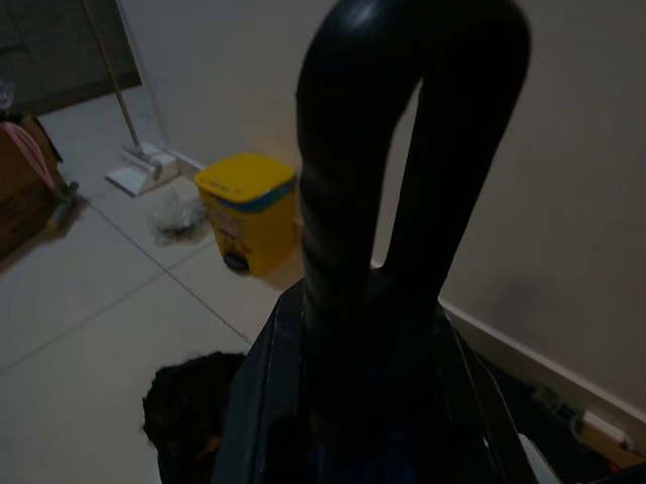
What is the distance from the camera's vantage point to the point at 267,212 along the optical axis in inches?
38.72

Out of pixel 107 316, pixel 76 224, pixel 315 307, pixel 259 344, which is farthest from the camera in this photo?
pixel 76 224

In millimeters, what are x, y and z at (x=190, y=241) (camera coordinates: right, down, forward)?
(-400, 1, 1213)

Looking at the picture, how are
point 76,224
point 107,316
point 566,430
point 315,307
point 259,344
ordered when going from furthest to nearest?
1. point 76,224
2. point 107,316
3. point 566,430
4. point 259,344
5. point 315,307

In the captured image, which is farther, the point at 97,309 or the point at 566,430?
the point at 97,309

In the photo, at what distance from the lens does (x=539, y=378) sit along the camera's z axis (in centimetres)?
82.5

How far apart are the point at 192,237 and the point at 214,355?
1.665 ft

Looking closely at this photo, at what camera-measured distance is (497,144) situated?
6.2cm

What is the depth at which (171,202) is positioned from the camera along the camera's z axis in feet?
3.94

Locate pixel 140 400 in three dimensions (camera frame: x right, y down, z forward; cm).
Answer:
(-38.6, 33.9, 84.8)

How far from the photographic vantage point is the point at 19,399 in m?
0.85

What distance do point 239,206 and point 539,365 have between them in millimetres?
722

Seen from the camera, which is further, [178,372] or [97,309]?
[97,309]

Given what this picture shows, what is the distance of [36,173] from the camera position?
1.18m

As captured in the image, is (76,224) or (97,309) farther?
(76,224)

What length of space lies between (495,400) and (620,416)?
90.8 cm

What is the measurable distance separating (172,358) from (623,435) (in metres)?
0.93

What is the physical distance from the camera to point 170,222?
117.8 centimetres

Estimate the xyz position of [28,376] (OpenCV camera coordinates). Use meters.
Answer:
(-0.655, 0.303, 0.889)

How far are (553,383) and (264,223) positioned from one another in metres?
0.72

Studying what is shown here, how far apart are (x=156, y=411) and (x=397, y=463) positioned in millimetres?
779

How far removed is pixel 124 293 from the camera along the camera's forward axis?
3.485ft

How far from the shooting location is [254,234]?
1.00 meters
